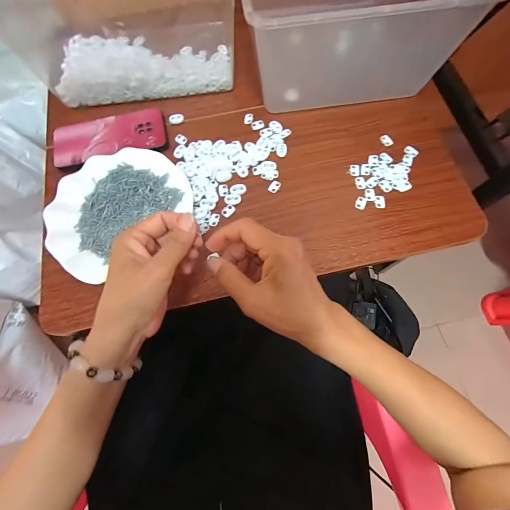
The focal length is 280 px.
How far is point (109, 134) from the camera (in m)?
0.405
